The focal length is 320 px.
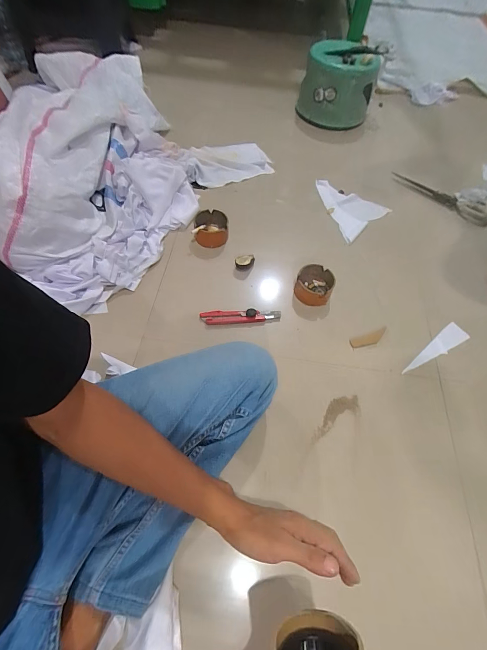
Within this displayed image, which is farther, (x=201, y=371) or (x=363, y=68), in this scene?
(x=363, y=68)

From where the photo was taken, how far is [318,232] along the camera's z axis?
87.1 centimetres

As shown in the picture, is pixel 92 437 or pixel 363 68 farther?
pixel 363 68

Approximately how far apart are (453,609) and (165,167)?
1016 mm

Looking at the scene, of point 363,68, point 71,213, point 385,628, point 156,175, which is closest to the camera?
point 385,628

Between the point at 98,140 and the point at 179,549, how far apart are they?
36.56 inches

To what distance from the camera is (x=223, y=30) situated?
5.199 feet

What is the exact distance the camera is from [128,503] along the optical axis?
413 millimetres

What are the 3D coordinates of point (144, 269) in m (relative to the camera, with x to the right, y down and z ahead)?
(-0.227, -0.129, 0.740)

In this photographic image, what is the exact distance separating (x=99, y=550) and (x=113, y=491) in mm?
82

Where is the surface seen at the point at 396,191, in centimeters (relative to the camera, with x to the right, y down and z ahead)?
(48.4, -42.2, 101.3)

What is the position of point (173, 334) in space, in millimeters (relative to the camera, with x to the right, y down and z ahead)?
(-144, 20, 662)

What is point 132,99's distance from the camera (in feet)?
3.079

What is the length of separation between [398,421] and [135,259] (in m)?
0.647

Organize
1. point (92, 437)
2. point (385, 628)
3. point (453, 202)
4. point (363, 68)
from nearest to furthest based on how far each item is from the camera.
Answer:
point (92, 437)
point (385, 628)
point (453, 202)
point (363, 68)

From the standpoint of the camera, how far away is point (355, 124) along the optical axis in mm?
1153

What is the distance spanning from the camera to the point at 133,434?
373mm

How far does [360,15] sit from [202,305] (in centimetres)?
157.5

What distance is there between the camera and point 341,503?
1.718ft

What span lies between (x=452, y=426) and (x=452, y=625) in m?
0.291

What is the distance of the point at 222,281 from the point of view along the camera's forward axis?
29.18 inches

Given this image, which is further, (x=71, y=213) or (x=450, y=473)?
(x=71, y=213)

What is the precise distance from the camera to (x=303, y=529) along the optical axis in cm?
36.4
